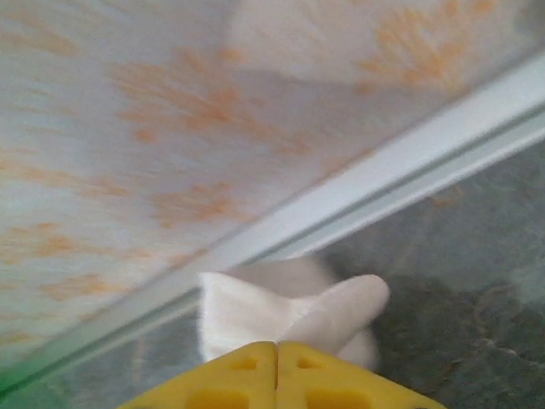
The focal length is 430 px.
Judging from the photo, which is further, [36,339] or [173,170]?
[36,339]

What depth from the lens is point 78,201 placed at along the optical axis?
8.23 inches

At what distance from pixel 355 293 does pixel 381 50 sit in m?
0.093

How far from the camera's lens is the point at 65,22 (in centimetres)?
12.0

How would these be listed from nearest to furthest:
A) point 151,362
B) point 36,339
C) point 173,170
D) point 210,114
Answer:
point 210,114 → point 173,170 → point 151,362 → point 36,339

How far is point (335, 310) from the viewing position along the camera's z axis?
122 millimetres

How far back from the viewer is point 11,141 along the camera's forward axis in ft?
0.523

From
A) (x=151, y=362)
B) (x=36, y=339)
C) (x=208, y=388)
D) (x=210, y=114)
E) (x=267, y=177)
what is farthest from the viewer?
(x=36, y=339)

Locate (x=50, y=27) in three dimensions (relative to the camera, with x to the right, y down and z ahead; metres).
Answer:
(-0.063, -0.050, 0.121)

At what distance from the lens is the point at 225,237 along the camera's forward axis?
0.933ft

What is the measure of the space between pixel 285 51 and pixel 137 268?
21.6 centimetres

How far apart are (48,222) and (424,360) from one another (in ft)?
0.638

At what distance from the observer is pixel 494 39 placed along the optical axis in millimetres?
171

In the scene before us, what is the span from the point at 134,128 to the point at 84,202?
0.064 meters

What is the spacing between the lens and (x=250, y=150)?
0.204 m

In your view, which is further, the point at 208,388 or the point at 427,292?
the point at 427,292

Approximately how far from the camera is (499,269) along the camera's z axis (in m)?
0.170

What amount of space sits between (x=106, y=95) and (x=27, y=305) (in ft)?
0.817

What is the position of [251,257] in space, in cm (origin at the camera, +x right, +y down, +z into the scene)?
(-1.3, 3.3, 26.4)

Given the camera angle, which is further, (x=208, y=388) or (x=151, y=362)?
(x=151, y=362)

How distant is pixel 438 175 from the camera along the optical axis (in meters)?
0.193

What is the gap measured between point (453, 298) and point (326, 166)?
3.72 inches

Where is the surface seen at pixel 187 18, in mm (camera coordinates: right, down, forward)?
(-26, -56, 129)
